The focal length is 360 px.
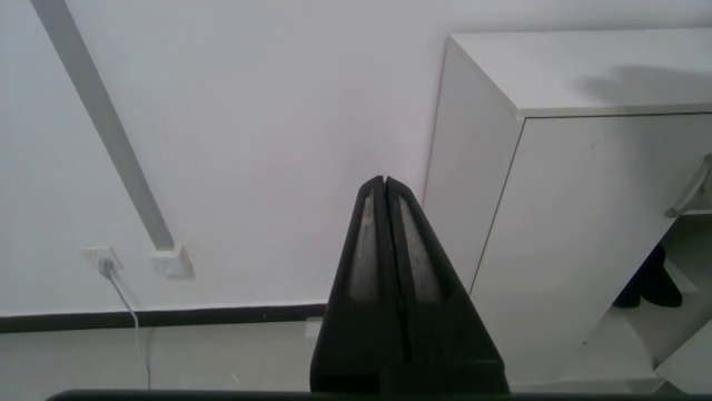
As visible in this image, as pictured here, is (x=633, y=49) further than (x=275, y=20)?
No

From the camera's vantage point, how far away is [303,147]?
2.057ft

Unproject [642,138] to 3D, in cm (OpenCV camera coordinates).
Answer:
(27.1, -6.3, 33.9)

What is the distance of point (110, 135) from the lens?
1.903ft

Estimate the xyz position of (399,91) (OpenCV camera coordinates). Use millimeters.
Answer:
(73, -178, 572)

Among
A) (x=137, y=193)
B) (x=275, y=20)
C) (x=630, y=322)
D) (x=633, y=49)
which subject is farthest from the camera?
(x=630, y=322)

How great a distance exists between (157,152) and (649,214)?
708mm

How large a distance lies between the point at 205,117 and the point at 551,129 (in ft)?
1.618

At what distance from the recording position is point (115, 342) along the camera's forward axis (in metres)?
0.902

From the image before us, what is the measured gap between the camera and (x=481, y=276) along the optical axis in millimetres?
456

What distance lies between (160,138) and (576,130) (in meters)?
0.592

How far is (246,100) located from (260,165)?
0.119 metres

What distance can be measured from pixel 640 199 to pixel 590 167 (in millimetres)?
94

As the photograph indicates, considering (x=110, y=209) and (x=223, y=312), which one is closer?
(x=110, y=209)

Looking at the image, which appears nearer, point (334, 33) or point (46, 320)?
point (334, 33)

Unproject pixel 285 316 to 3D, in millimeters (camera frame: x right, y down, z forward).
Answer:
(-173, 282, 924)

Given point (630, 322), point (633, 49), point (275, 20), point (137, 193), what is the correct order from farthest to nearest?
point (630, 322), point (137, 193), point (275, 20), point (633, 49)

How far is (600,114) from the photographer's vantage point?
1.045ft

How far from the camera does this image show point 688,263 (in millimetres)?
661

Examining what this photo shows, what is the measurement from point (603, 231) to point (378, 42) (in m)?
0.382

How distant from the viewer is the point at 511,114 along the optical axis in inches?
13.45

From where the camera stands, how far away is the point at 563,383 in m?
0.733

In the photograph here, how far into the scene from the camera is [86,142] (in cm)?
60.1
